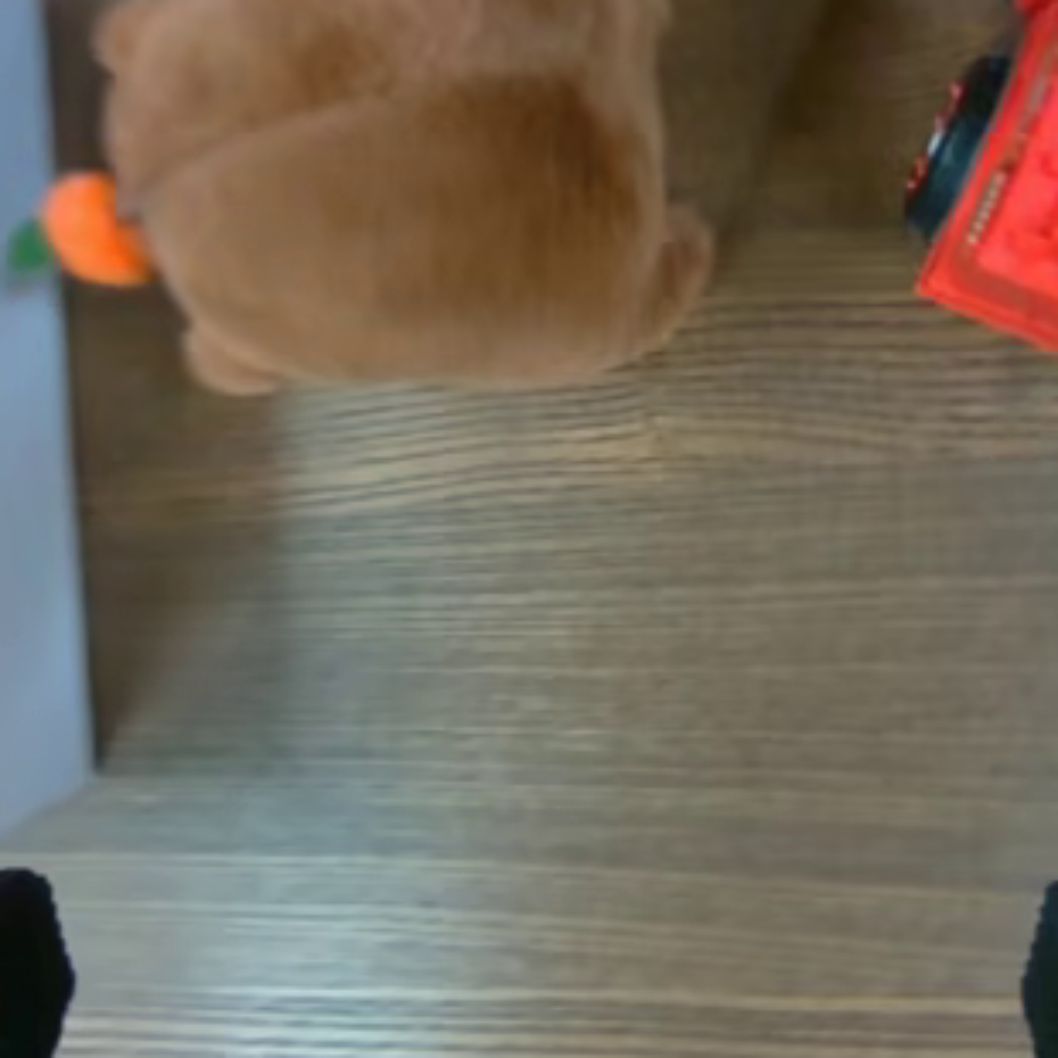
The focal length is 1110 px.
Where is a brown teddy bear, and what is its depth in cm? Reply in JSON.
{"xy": [390, 158], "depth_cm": 15.7}
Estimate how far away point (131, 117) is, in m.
0.18
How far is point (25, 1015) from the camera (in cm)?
8.9
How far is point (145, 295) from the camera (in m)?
0.26
